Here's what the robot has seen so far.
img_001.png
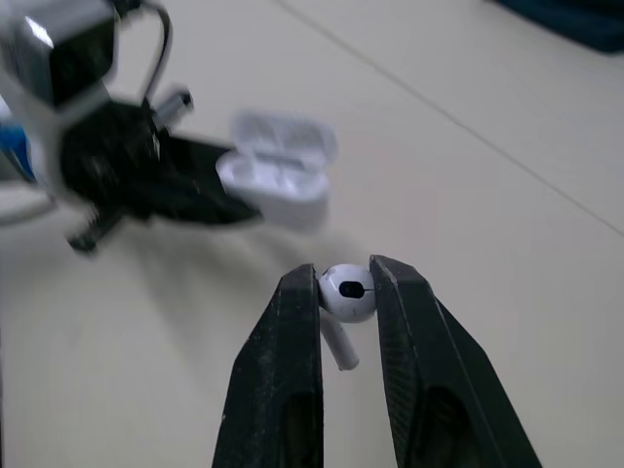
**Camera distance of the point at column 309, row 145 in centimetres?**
14.3 cm

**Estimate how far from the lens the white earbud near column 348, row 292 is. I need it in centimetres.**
9.5 cm

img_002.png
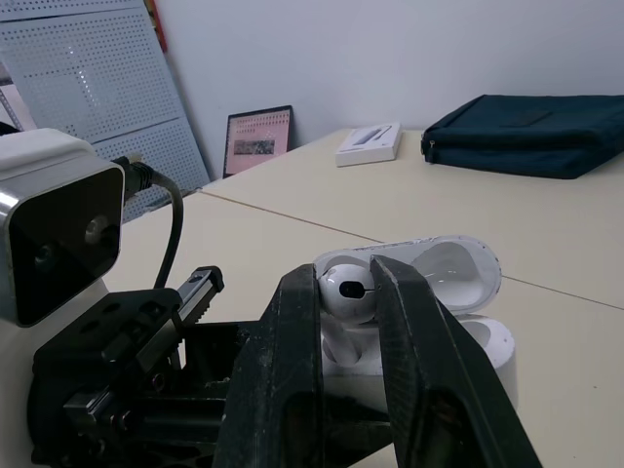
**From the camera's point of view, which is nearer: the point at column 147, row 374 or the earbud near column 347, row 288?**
the earbud near column 347, row 288

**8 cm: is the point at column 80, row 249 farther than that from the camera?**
yes

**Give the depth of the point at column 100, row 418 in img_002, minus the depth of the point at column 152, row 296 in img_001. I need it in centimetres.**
-15.1 cm

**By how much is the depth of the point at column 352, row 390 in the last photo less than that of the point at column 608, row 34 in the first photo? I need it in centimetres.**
29.5 cm

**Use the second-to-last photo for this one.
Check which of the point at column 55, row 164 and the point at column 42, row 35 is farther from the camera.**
the point at column 55, row 164

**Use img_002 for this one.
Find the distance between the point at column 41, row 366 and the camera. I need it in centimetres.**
10.2 cm

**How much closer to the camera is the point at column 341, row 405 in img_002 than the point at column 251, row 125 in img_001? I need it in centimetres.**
5.5 cm

